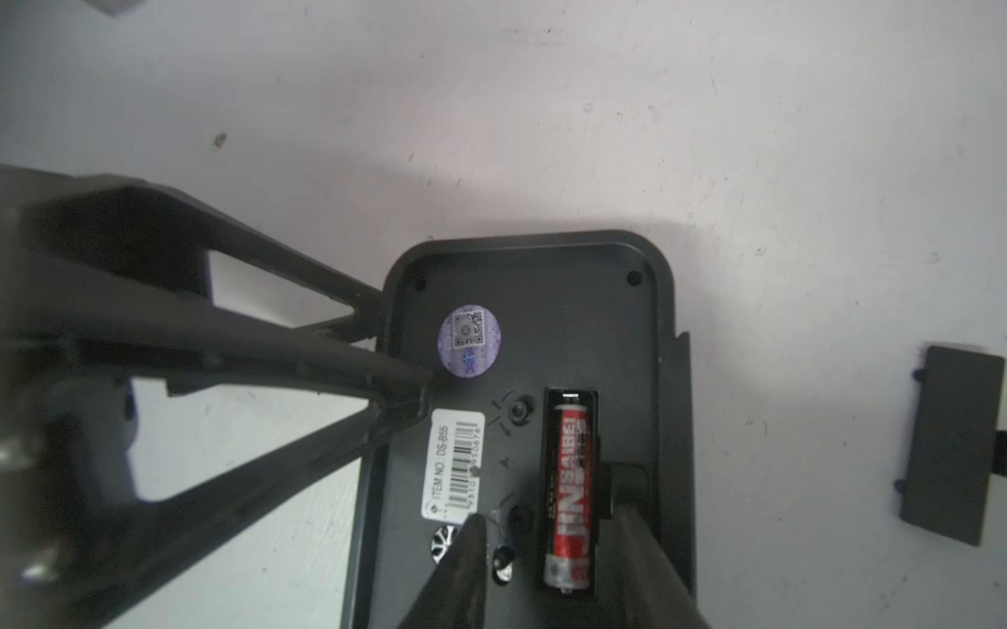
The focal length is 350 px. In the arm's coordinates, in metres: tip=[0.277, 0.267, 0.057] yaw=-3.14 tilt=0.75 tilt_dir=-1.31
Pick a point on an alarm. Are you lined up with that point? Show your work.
Alarm: at (545, 304)
Where the gripper would land if it went straight down: (541, 492)
Offset right in the picture: about 0.007 m
Offset up in the picture: about 0.062 m
Picture right, in the arm's axes = (cos(yaw), sin(yaw)) = (cos(-3.14), sin(-3.14)) = (-1.000, -0.002)
Picture up, in the arm's axes = (-sin(yaw), cos(yaw)) = (0.002, -1.000)
Move = offset right * picture right + offset up * picture up = 0.007 * (-1.000, -0.002) + 0.062 * (0.002, -1.000) = (-0.007, -0.062) m
Goal = tip + move = (0.277, 0.267) + (-0.007, -0.062) = (0.270, 0.205) m
Distance to move = sqrt((-0.007)^2 + (-0.062)^2) = 0.062 m
Lined up (within 0.02 m)? 0.062 >= 0.02, so no
